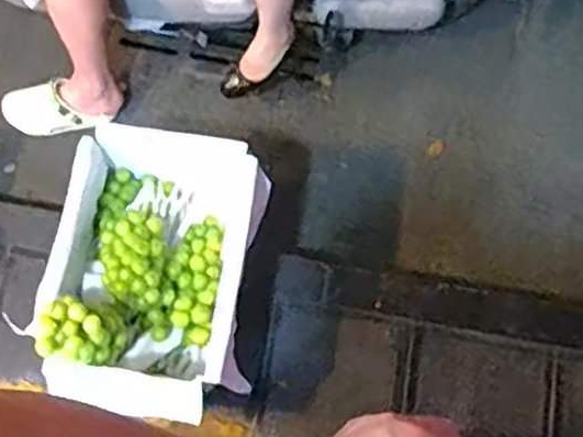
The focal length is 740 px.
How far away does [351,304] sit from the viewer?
1.651 metres

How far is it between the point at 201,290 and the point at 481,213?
0.869 metres

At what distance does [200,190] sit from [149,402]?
1.662ft

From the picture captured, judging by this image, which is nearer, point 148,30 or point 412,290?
point 412,290

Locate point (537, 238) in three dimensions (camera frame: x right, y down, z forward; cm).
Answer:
(60.8, 6.1, 199.1)

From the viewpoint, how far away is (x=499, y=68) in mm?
1994

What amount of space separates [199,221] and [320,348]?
1.252ft

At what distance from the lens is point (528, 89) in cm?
206.7

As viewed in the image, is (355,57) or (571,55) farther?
(571,55)

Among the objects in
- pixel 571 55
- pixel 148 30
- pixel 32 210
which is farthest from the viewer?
pixel 571 55

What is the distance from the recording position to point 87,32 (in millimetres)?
1678

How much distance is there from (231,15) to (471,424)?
105.2 cm

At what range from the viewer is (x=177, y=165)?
1.552 m

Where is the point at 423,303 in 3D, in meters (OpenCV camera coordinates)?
(0.279, 0.189, 1.652)

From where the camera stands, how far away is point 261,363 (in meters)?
1.592

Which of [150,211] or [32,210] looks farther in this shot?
[32,210]

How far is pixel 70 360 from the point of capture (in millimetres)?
1234

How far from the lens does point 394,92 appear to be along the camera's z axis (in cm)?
199.0

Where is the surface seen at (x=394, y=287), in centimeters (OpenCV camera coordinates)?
(21.9, 15.4, 166.0)

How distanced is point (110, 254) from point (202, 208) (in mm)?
258

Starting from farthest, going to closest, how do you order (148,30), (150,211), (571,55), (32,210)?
1. (571,55)
2. (148,30)
3. (32,210)
4. (150,211)

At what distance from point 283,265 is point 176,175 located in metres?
0.312

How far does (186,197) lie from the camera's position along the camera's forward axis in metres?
1.574
